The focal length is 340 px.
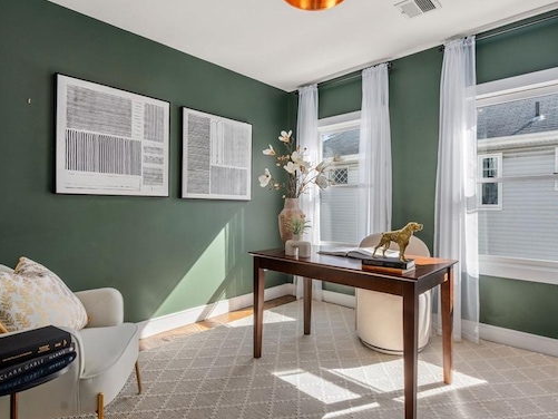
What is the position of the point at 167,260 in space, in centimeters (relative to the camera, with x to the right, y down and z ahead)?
(-103, 47, 324)

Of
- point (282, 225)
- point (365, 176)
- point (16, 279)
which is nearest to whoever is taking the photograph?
point (16, 279)

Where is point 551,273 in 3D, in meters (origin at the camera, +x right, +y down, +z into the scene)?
(2.06, 0.48, 2.45)

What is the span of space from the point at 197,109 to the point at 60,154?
129cm

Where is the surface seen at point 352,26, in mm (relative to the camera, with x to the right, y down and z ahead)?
(603, -1494, 2701)

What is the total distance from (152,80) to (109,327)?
213cm

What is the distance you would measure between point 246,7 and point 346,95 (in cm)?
167

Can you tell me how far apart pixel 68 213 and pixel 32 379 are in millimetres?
1755

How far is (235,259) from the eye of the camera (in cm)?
381

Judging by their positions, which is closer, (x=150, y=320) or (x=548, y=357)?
(x=548, y=357)

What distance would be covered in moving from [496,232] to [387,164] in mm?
1147

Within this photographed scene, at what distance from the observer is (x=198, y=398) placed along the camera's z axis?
2039 millimetres

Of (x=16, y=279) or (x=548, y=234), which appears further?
(x=548, y=234)

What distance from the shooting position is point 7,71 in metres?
2.38

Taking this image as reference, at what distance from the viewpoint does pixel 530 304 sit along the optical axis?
2556mm

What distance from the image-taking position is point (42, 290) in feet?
5.71

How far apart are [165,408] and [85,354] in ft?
1.96

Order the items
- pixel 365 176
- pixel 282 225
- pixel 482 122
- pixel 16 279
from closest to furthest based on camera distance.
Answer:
pixel 16 279 < pixel 282 225 < pixel 482 122 < pixel 365 176

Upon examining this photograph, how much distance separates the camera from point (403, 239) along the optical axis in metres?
1.87

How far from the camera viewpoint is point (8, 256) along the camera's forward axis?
241 cm

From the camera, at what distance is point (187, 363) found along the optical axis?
249 cm

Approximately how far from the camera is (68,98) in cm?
261
